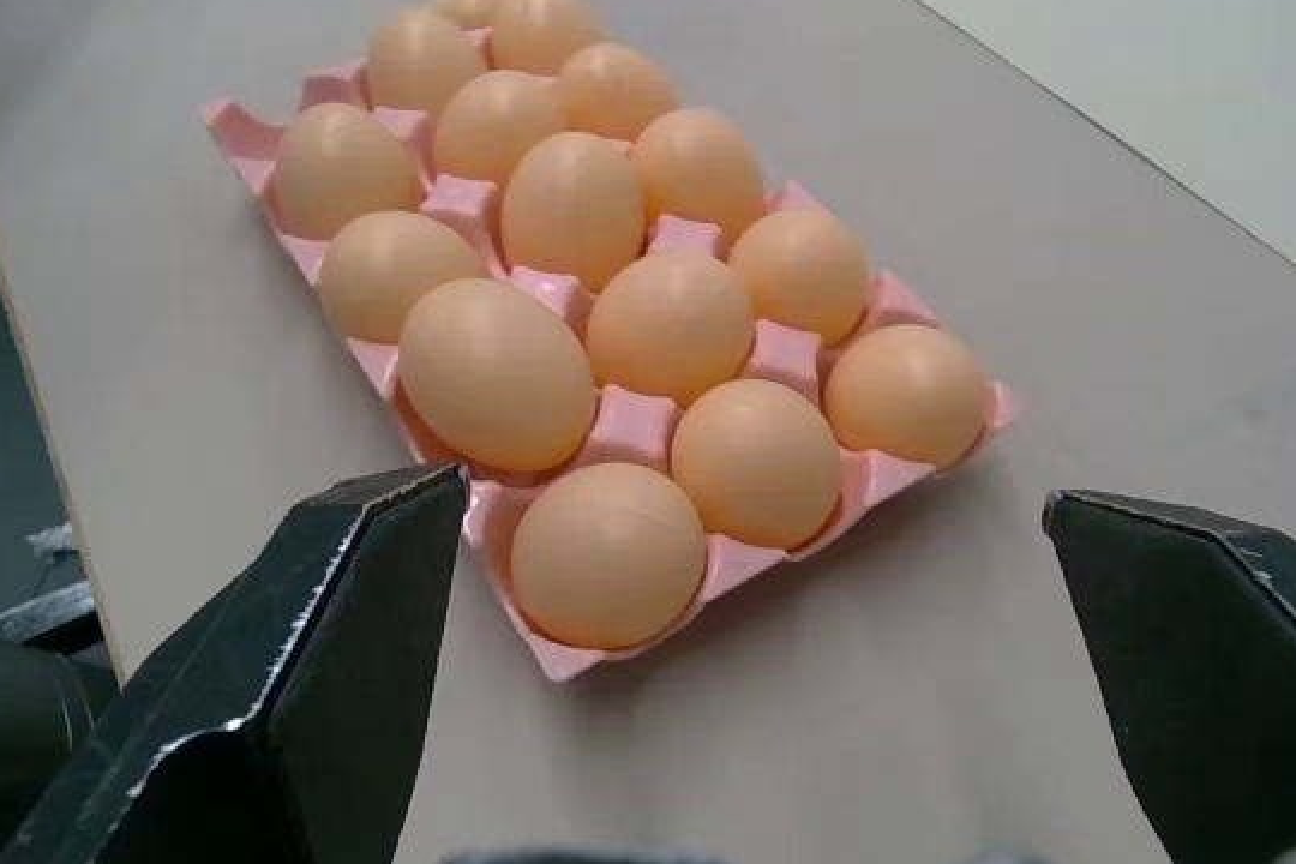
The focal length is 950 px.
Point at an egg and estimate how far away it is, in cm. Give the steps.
Position in the image: (606, 558)
Edges: (510, 556), (706, 556)
Apparent span = 706 - 510 = 196 px
Physical span ≈ 4.2 cm
Depth = focal length · physical span / apparent span = 950 · 4.2 / 196 = 20.4 cm
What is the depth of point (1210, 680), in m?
0.07
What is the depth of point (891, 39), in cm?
41.3
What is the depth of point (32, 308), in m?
0.28
